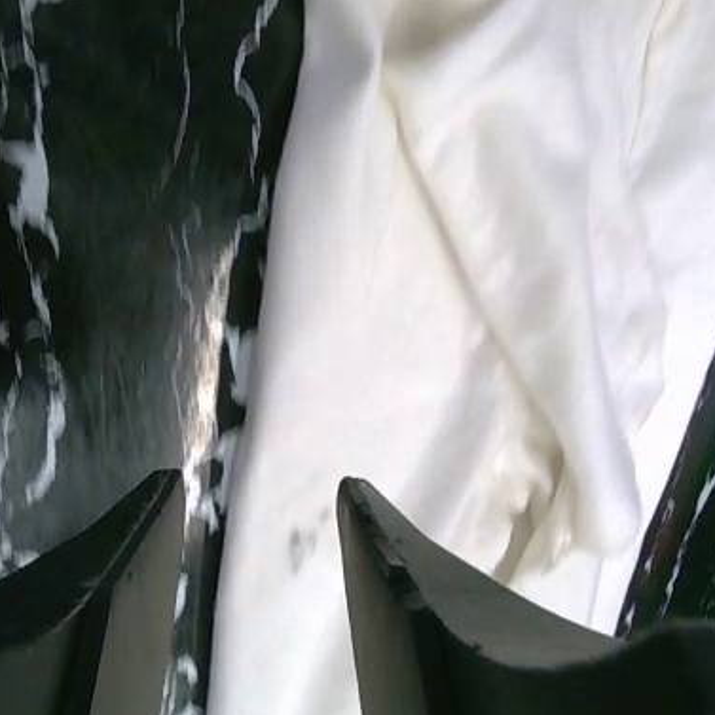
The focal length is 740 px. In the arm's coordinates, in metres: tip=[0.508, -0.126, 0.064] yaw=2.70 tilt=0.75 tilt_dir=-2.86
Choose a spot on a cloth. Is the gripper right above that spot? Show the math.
Cloth: pixel (535, 129)
Spot straight below the gripper: (152, 411)
Gap right in the picture ≈ 0.098 m
Gap up in the picture ≈ 0.066 m
Picture right, in the arm's axes = (cos(yaw), sin(yaw)) = (cos(2.70), sin(2.70)) = (-0.904, 0.427)
Picture up, in the arm's axes = (-sin(yaw), cos(yaw)) = (-0.427, -0.904)
Move = gap right × picture right + gap up × picture up = 0.098 × (-0.904, 0.427) + 0.066 × (-0.427, -0.904) = (-0.117, -0.018) m
New position = tip + move = (0.508, -0.126) + (-0.117, -0.018) = (0.391, -0.144) m
Distance to move = √((-0.117)² + (-0.018)²) = 0.118 m
Lined up (within 0.02 m)? 0.118 ≥ 0.02, so no
